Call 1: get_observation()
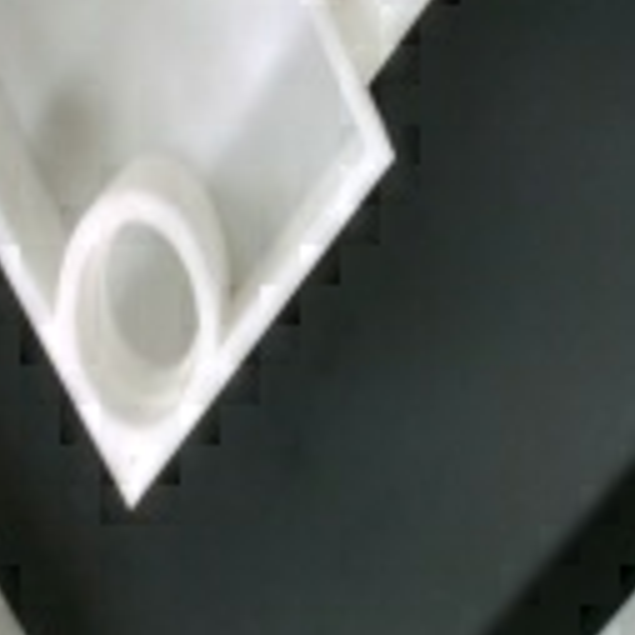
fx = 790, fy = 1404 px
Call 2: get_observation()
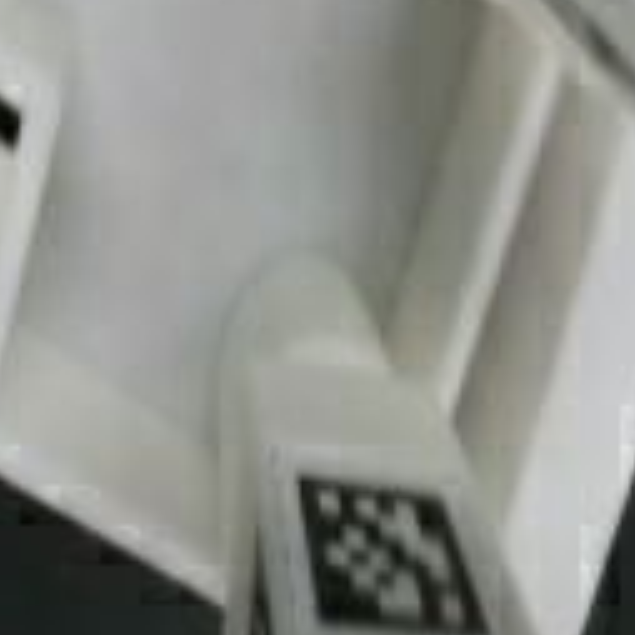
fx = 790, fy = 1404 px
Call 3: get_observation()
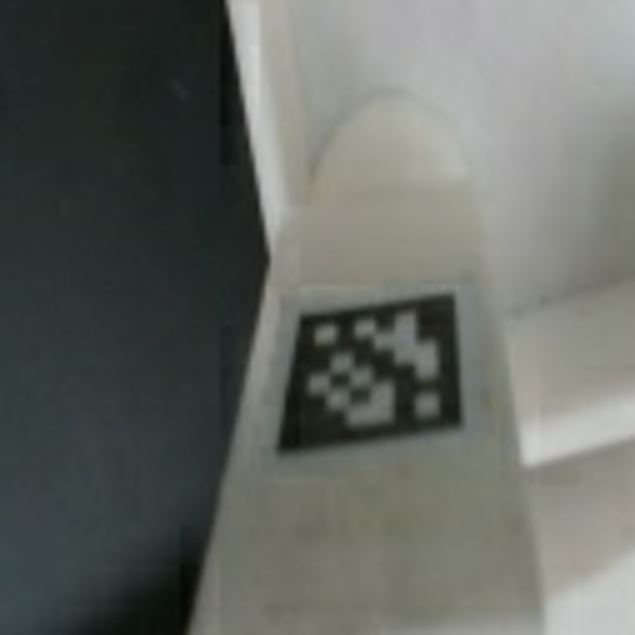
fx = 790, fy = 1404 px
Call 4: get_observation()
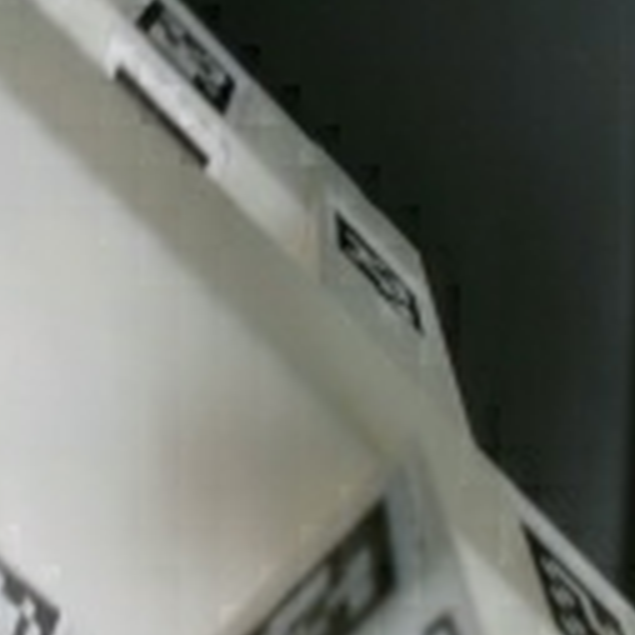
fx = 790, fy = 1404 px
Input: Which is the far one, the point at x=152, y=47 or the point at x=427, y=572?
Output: The point at x=152, y=47
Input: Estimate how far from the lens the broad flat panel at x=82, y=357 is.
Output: 9.2 centimetres
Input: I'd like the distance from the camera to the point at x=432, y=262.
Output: 19.3 centimetres
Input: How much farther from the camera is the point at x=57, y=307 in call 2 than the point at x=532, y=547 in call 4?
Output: 3.5 centimetres
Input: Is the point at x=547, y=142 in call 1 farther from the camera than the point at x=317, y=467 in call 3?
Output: Yes
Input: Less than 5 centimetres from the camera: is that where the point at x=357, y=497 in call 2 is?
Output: No
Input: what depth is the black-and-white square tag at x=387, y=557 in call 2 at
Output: 9.4 centimetres
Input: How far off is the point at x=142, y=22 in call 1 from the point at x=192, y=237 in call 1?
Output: 3.7 centimetres
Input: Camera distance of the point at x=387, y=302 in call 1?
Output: 19.3 centimetres
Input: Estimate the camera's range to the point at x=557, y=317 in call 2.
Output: 13.8 centimetres
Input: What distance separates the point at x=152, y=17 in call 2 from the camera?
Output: 14.2 centimetres
